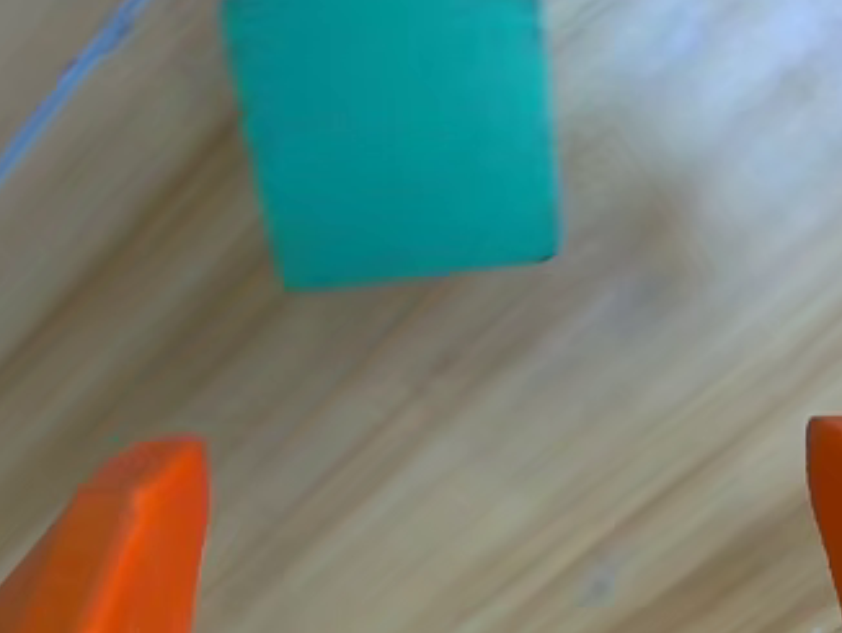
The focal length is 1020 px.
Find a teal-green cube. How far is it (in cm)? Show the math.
Position in the image: (388, 76)
Edges: (249, 139), (546, 97)
Size in pixels = sqrt((546 - 249)^2 + (139 - 97)^2) = 300 px
Physical size: about 3.9 cm
Depth = focal length * physical size / size in pixels = 1020 * 3.9 / 300 = 13.3 cm
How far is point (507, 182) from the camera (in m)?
0.136
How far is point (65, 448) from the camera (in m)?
0.200
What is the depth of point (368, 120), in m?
0.133
